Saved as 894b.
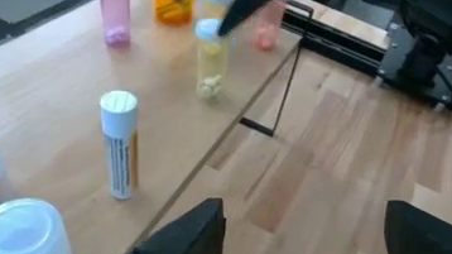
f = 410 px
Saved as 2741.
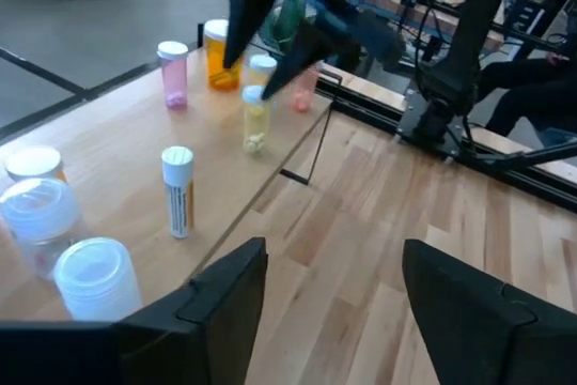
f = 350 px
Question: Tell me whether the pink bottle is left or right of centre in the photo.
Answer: Left.

